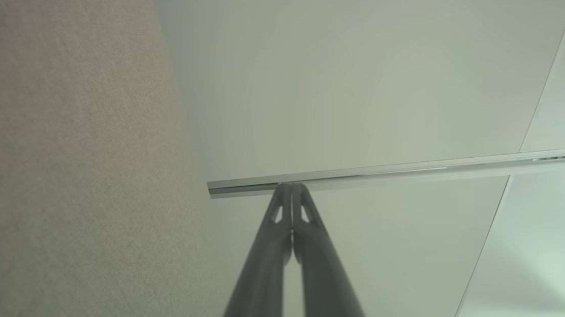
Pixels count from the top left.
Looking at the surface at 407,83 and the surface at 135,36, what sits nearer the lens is the surface at 135,36.
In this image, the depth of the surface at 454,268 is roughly 78.7 cm.
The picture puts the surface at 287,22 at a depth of 50.3 cm.
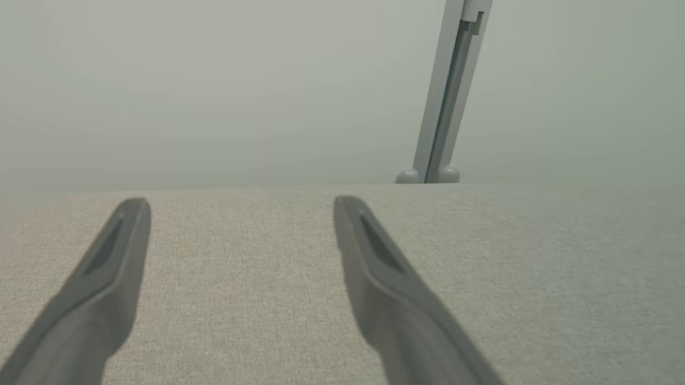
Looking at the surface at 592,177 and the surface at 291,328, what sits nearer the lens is the surface at 291,328.
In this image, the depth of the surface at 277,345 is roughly 28.8 cm.
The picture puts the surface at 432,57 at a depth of 75.8 cm.
